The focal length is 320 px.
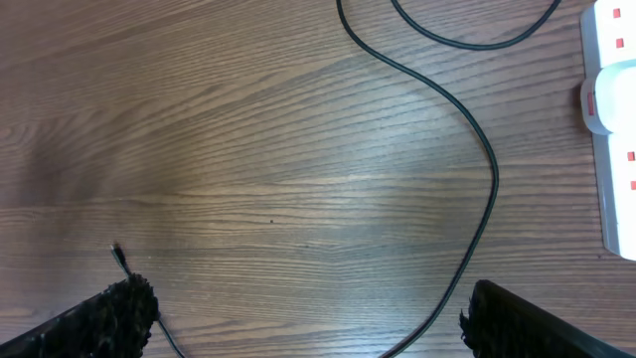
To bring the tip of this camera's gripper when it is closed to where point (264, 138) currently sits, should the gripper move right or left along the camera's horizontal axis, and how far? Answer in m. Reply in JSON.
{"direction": "left", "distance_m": 0.056}

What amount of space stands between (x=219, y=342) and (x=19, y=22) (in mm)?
528

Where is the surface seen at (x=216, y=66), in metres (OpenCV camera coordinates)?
(-0.114, -0.128, 0.371)

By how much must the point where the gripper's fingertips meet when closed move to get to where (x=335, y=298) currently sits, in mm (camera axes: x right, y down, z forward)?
(23, 98, 257)

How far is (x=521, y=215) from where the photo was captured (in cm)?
29.2

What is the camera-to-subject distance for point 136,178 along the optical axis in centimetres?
41.9

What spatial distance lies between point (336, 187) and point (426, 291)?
13.9 centimetres

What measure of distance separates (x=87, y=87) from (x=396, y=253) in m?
0.449

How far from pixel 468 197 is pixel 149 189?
0.375m

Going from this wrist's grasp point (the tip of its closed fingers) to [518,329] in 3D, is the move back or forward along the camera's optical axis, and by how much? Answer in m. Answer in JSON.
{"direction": "back", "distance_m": 0.021}

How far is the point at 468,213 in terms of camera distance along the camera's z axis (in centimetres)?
30.5

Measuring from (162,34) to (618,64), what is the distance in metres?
0.443

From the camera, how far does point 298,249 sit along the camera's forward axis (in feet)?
1.180

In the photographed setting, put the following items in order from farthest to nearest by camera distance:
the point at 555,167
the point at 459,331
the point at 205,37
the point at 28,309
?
the point at 28,309 → the point at 205,37 → the point at 459,331 → the point at 555,167

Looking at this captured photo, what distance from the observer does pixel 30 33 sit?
0.454 m

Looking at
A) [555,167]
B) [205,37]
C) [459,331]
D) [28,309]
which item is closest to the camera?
[555,167]

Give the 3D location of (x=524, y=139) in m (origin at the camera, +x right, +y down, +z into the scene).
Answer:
(0.187, -0.034, 0.286)

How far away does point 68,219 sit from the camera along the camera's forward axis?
464 millimetres

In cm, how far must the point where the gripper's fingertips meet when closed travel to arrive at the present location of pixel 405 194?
24.4

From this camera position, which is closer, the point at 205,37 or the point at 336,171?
the point at 336,171

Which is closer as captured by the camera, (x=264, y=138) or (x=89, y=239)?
(x=264, y=138)

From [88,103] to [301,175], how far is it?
1.045 feet

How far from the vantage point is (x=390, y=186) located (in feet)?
1.064

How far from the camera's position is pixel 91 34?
0.422 meters

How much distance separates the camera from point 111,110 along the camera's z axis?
1.385 feet

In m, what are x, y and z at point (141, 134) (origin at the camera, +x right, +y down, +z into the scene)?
(-0.222, -0.054, 0.411)
